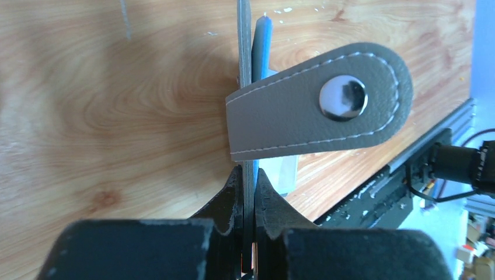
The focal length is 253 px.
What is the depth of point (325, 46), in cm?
25.0
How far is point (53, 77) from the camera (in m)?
0.125
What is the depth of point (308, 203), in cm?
26.5
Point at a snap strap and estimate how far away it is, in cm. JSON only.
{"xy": [315, 114], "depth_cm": 6.4}
